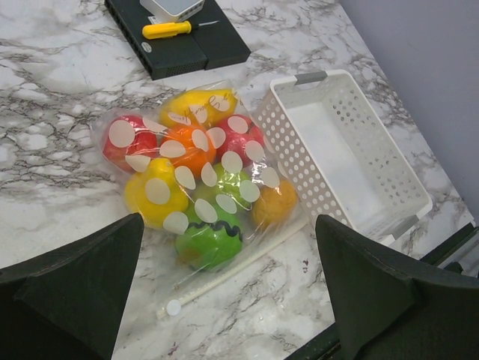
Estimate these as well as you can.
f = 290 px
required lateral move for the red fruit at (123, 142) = Left.
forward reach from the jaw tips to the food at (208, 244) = 68 mm.
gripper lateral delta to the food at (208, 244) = Left: 28 mm.
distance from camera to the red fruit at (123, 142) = 321 mm.
